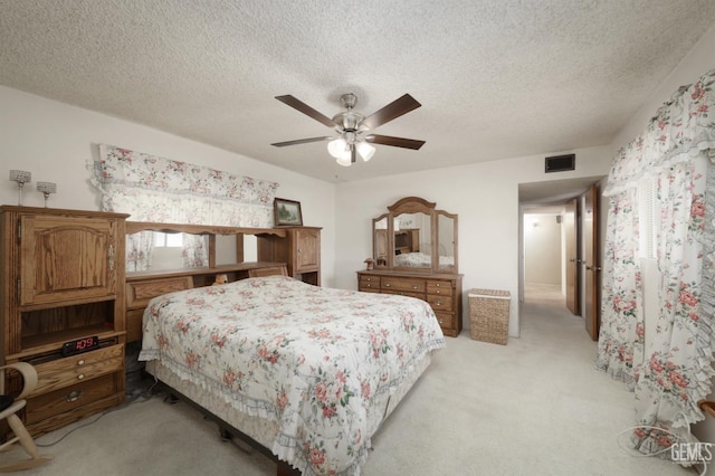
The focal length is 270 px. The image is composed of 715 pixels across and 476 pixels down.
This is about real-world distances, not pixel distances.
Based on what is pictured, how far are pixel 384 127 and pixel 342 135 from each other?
805mm

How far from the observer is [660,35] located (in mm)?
1507

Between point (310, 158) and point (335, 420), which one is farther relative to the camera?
point (310, 158)

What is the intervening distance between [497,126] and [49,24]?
10.8 ft

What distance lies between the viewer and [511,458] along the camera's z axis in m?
1.67

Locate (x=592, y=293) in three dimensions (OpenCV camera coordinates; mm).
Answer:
(3068, 721, 3541)

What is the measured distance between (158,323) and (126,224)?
100 cm

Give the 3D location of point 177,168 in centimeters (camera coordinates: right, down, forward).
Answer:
(-196, -76, 295)

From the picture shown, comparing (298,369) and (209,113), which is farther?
(209,113)

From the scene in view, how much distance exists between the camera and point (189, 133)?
289cm

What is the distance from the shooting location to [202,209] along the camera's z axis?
3189 millimetres

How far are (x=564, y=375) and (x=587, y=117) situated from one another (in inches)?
98.2

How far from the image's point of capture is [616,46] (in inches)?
62.5

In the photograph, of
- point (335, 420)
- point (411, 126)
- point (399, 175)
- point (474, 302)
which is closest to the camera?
point (335, 420)

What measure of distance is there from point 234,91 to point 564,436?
3.42 metres

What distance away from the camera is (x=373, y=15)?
1.36 meters

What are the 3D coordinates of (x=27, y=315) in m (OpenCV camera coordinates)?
(-2.57, 0.60, 2.11)

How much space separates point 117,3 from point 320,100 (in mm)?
1212

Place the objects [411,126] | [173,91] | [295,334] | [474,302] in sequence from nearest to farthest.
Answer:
[295,334]
[173,91]
[411,126]
[474,302]

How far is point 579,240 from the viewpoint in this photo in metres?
4.78

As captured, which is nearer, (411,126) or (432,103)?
(432,103)

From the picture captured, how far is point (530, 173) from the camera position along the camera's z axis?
3.71 m

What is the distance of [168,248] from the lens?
9.62 feet
